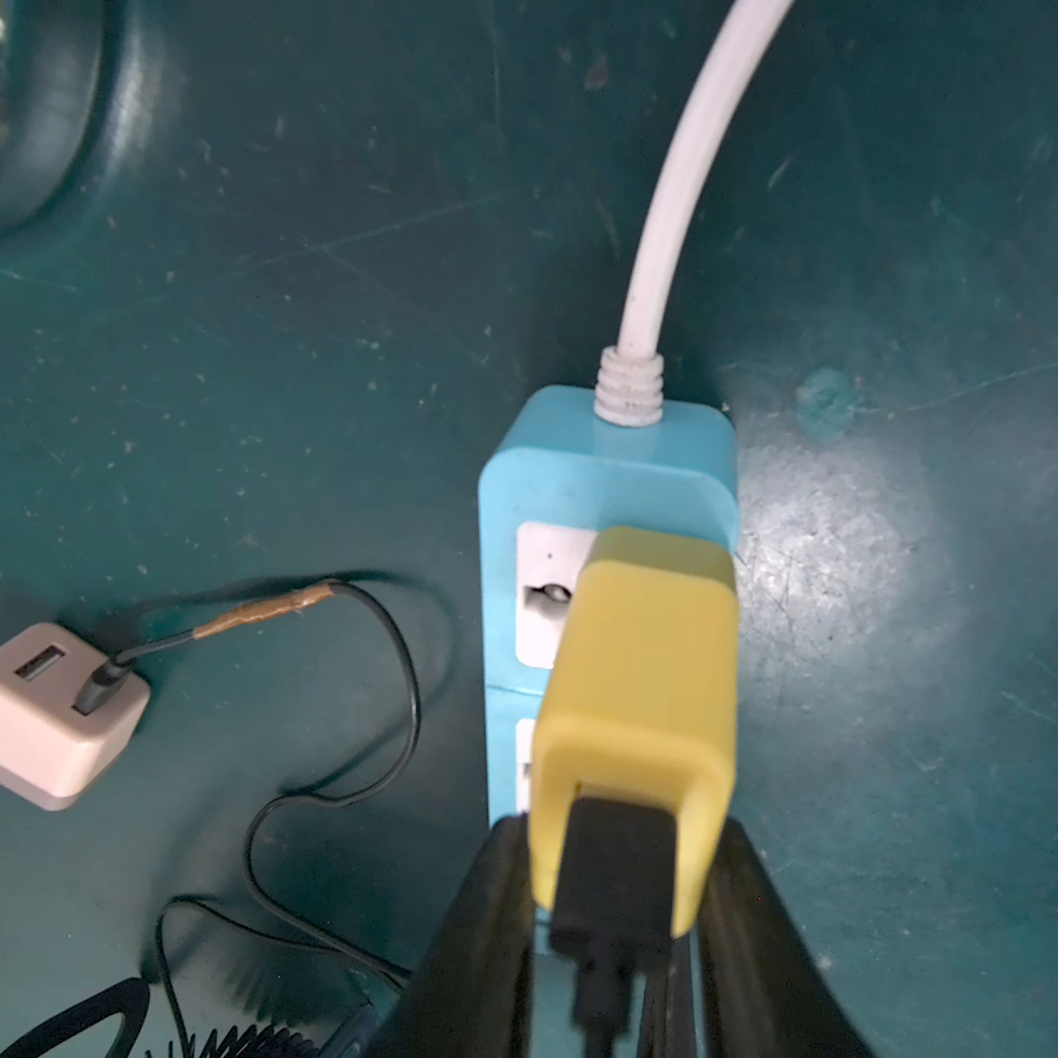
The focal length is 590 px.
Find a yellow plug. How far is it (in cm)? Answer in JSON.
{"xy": [634, 736], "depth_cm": 7.5}
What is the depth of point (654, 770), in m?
0.074
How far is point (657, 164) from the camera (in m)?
0.112
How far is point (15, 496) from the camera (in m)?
0.175
